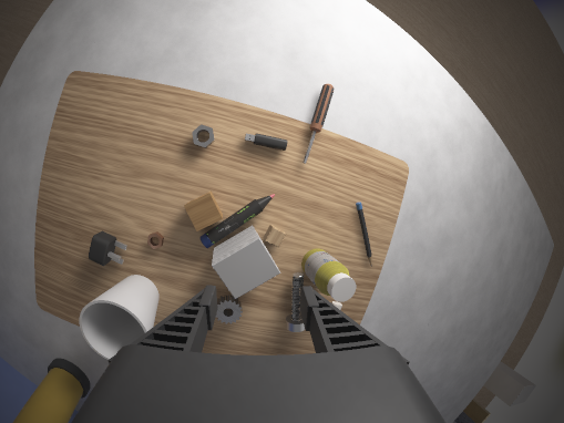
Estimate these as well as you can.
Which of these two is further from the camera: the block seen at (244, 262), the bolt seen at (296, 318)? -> the bolt
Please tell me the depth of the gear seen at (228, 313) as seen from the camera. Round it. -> 13 inches
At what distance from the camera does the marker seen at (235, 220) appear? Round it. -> 12 inches
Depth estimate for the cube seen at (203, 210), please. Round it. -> 11 inches
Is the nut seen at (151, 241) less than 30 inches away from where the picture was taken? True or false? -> true
